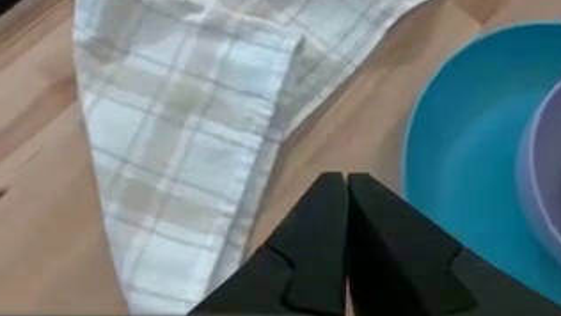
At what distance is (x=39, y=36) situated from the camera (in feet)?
1.444

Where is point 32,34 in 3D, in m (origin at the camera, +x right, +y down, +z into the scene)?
(-0.190, -0.095, 0.440)

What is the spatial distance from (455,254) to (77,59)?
39.6 centimetres

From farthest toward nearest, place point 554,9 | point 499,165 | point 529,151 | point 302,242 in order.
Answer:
point 554,9 > point 499,165 > point 529,151 > point 302,242

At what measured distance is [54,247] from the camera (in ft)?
1.319

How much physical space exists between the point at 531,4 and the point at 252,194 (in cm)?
28.4

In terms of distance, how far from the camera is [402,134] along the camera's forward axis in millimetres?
434

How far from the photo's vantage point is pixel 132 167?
40.4 centimetres

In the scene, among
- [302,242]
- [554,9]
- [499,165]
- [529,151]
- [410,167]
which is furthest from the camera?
[554,9]

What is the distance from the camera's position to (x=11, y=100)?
16.80 inches

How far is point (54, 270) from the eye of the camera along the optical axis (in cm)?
39.9

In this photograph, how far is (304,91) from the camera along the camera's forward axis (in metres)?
0.433

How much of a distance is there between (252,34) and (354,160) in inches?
4.77

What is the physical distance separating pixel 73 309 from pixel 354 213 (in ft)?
1.149

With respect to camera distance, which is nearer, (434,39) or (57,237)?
(57,237)

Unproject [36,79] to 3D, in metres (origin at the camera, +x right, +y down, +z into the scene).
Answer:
(-0.182, -0.060, 0.431)

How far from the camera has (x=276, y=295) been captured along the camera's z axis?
0.205 ft

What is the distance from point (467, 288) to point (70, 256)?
14.88 inches

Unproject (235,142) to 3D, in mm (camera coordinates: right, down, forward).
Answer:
(-32, -12, 414)

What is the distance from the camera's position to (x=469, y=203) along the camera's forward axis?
0.416 m

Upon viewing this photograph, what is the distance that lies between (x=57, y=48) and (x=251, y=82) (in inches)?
5.98

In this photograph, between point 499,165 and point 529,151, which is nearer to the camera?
point 529,151

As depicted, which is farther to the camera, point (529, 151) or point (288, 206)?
point (288, 206)
